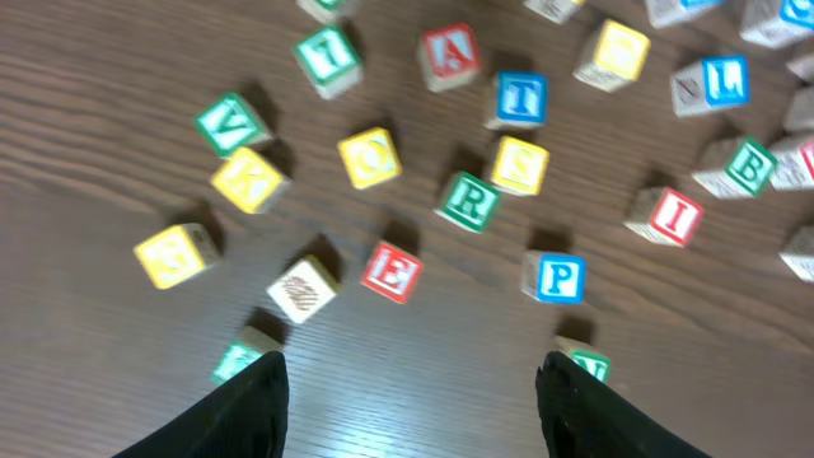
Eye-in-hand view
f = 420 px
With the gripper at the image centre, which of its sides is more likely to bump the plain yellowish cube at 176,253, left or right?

Left.

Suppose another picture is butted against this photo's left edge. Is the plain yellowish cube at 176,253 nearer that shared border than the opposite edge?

Yes.

